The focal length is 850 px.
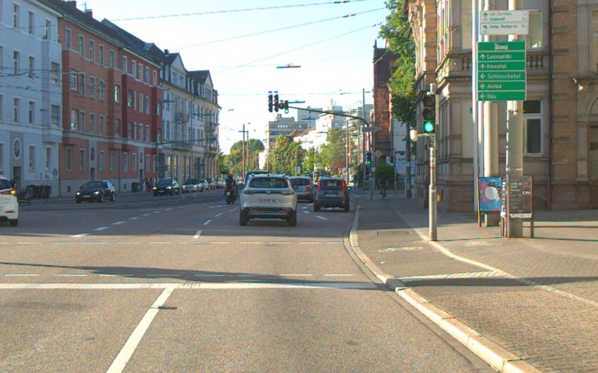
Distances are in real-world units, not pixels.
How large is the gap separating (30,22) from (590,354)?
65.2 metres

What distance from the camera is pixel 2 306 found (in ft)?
31.1

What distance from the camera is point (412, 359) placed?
745 centimetres

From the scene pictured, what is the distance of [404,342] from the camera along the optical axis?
818 centimetres

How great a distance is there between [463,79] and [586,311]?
25372 millimetres

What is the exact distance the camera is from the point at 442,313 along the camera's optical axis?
9.47 meters

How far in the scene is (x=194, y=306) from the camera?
982 centimetres

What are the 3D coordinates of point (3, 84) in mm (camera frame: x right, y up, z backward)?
(-21424, 7029, -60552)

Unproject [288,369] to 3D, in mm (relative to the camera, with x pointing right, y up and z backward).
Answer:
(-89, -1395, -6833)

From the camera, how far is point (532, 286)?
36.5ft

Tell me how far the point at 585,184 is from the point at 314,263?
2077cm

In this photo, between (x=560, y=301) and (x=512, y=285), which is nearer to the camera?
(x=560, y=301)

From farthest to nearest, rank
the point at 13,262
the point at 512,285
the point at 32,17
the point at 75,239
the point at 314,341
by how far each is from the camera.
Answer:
the point at 32,17 → the point at 75,239 → the point at 13,262 → the point at 512,285 → the point at 314,341

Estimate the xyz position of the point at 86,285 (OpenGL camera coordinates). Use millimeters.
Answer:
(-2864, -1281, -11331)

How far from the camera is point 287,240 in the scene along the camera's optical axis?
19.6m

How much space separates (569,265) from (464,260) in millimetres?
2223

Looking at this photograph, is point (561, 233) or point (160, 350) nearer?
point (160, 350)

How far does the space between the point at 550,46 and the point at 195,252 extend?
2102 centimetres

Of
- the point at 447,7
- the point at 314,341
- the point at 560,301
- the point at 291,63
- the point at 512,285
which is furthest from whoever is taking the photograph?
the point at 291,63

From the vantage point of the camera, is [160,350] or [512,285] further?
[512,285]

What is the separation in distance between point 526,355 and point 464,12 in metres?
28.3

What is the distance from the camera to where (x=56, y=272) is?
1279 centimetres

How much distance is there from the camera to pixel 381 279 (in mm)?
12935
